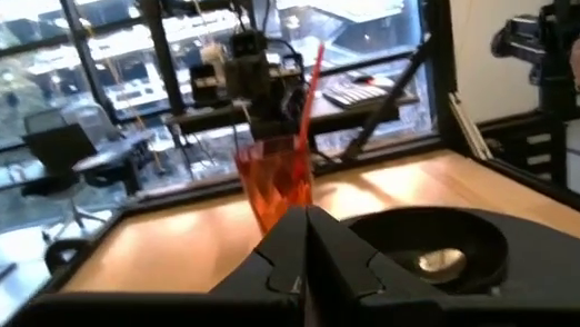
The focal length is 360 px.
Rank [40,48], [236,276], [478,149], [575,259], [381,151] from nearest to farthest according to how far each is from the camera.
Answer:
[236,276], [575,259], [478,149], [381,151], [40,48]

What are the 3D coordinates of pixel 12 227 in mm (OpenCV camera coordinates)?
(-2526, 583, 3126)

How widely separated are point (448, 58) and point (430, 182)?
268 mm

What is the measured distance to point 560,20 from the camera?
32.90 inches

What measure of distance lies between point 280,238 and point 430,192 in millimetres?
578

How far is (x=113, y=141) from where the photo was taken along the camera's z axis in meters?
2.566

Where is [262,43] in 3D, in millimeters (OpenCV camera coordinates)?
(-46, -197, 589)

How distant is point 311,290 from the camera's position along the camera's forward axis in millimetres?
90

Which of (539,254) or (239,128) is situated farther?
(239,128)

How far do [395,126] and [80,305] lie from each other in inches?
38.27

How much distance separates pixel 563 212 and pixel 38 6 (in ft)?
12.250

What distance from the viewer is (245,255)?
0.520m

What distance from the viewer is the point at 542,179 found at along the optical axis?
0.566 m

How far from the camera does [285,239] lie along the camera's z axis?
7.9 centimetres

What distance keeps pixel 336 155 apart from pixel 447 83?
10.58 inches

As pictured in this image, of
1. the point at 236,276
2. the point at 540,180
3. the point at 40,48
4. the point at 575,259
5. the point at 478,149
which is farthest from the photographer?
the point at 40,48

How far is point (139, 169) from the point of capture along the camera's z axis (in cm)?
237.2

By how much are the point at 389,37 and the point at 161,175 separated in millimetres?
2337

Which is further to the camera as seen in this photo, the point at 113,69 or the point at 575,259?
the point at 113,69

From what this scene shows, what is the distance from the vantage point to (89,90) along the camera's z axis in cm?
310.6

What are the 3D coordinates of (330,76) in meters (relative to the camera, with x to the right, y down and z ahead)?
(0.364, -0.796, 3.294)

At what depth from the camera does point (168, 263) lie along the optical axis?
0.540 metres

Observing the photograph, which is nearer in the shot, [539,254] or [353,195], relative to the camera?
[539,254]
